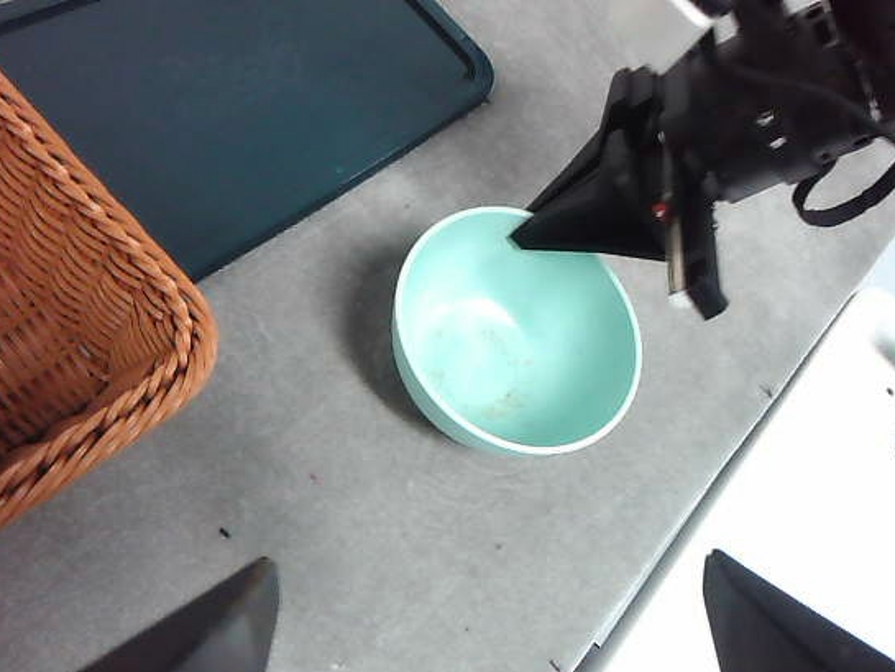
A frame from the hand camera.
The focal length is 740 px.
The side-to-side move that centers the gripper on the bowl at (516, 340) is 11 mm right.
The straight-line distance between the gripper tips and the basket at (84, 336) is 252 mm.
Only counting the approach direction, the bowl is forward of the fingertip plane by 280 mm.
